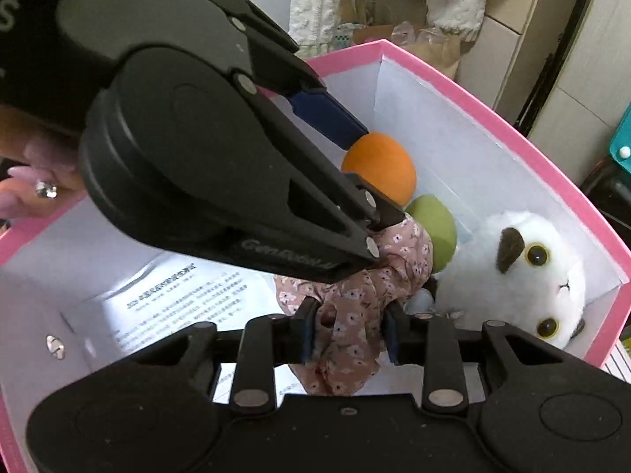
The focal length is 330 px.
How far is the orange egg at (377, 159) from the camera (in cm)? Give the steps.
True span ≈ 3.9 cm
Opposite edges: (352, 145), (416, 183)
Span in the image = √((416 − 352)² + (183 − 145)²) = 74 px
Distance from the camera = focal length × true span ÷ span in the image = 330 × 3.9 ÷ 74 = 17.4 cm
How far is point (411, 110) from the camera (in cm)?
20.1
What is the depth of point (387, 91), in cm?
20.9
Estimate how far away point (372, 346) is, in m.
0.116
